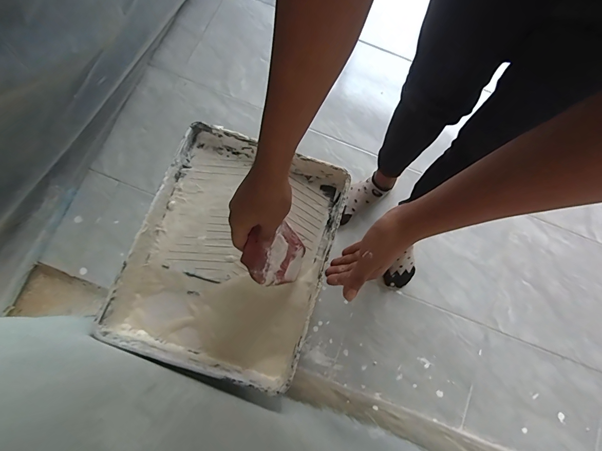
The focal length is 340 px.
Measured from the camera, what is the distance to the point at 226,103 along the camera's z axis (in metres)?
1.085

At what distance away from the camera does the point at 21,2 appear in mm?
542

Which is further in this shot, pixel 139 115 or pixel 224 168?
pixel 139 115

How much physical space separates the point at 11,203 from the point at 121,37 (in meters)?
0.469

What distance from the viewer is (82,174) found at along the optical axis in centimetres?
96.6

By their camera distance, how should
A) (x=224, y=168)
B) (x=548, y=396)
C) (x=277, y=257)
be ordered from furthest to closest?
(x=548, y=396)
(x=224, y=168)
(x=277, y=257)

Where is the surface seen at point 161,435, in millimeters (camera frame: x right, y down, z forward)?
(-110, 165, 264)

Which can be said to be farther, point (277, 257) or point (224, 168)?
point (224, 168)

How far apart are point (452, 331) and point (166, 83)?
1.156 meters

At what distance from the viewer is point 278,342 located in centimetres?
52.0

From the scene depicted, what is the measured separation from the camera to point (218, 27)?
1140 mm

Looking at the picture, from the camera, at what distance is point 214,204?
543mm

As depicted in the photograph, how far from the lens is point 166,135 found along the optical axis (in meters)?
1.035

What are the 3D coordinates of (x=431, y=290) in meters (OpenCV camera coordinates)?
(0.400, 0.198, 1.013)

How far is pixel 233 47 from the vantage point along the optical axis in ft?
3.715

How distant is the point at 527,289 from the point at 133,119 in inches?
51.13

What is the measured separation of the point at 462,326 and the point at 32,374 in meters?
1.014

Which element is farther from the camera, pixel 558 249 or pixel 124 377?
pixel 558 249

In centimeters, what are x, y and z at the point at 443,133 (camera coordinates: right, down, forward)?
(33.2, -21.4, 77.9)

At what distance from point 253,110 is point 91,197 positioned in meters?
0.543

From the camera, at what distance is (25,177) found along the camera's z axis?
0.714 meters

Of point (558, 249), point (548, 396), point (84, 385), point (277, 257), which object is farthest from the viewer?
point (558, 249)

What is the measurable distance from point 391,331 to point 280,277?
0.612 meters
